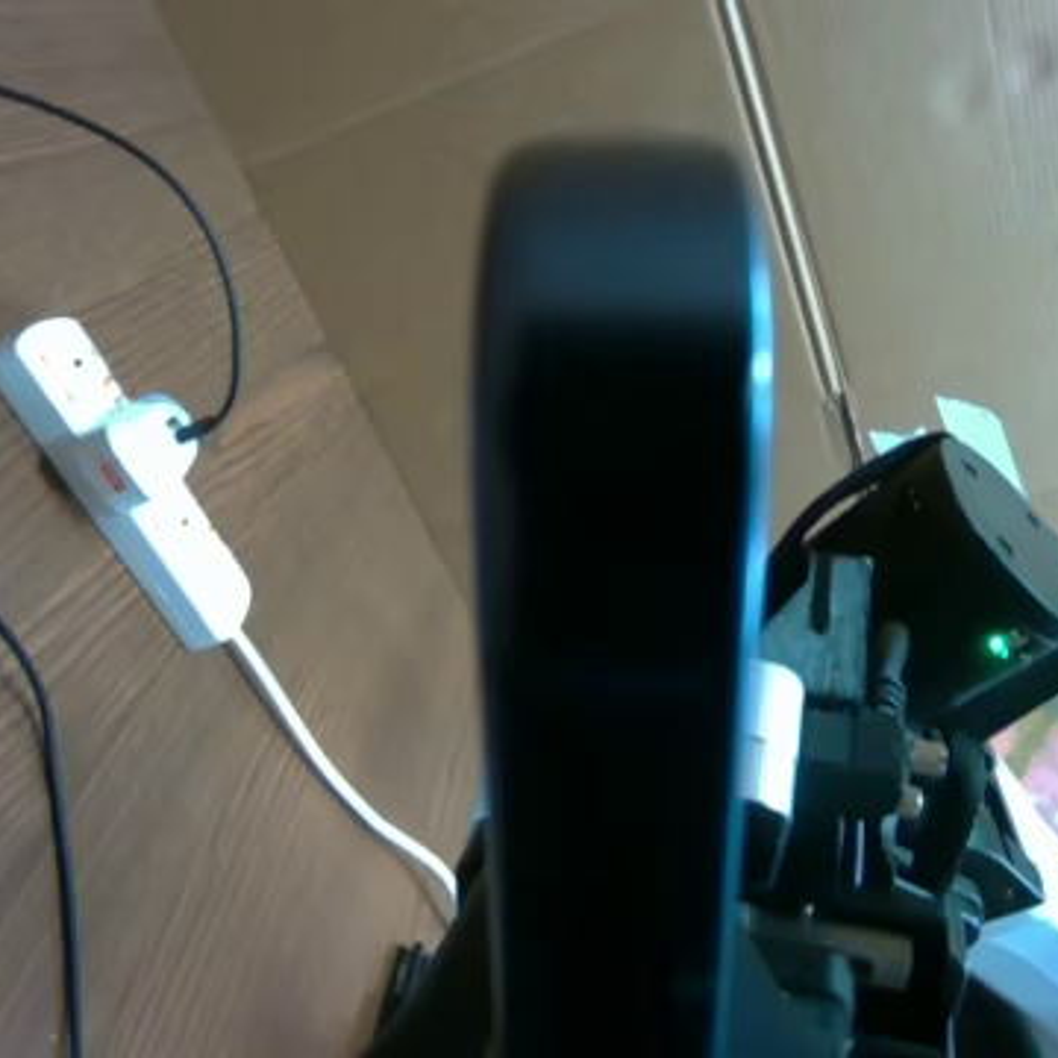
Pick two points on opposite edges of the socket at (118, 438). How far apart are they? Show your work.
Physical span ≈ 20.3 cm
Edge pixels: (37, 325), (245, 613)
Span in pixels = sqrt((245 - 37)^2 + (613 - 325)^2) = 355 px
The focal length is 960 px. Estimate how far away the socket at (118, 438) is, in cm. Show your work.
Distance = focal length * physical span / span in pixels = 960 * 20.3 / 355 = 54.9 cm
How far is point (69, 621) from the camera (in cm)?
50.0
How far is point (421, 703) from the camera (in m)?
0.863
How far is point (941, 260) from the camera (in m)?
0.843
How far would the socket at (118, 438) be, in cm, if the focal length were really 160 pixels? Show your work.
Distance = focal length * physical span / span in pixels = 160 * 20.3 / 355 = 9.1 cm
